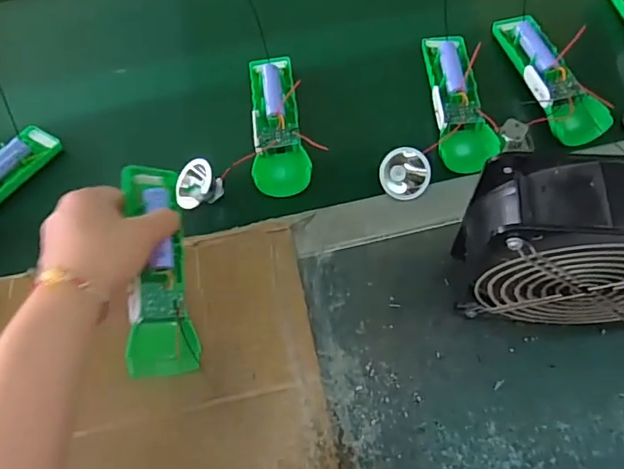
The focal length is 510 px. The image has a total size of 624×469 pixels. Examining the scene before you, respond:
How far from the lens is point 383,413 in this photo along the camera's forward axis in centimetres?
36.9

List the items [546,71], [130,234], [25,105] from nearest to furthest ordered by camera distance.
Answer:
[130,234] → [546,71] → [25,105]

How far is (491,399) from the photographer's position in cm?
36.6

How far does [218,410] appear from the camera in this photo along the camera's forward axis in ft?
1.193

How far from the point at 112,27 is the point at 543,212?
0.534 metres

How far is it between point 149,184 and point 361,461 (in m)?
0.261

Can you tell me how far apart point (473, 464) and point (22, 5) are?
64.7 centimetres

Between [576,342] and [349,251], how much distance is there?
186mm

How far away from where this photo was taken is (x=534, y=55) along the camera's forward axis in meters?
0.465

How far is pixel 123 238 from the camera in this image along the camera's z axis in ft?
1.093

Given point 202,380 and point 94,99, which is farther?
point 94,99

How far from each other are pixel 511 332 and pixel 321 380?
0.149m

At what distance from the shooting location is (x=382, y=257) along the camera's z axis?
16.49 inches

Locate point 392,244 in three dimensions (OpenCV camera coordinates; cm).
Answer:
(6.7, 0.8, 42.1)

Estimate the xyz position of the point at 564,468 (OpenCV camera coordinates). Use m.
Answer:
(0.171, 0.158, 0.342)

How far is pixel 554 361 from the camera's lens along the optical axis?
0.374 m

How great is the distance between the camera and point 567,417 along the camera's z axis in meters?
0.356

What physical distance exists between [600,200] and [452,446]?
0.196m

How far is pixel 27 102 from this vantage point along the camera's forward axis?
57.2cm

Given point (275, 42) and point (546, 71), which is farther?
point (275, 42)

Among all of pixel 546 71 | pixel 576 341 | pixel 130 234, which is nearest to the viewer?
pixel 130 234

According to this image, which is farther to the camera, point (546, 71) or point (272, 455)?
point (546, 71)

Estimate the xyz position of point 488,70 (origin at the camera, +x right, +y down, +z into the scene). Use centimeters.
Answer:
(18.4, -17.1, 52.0)
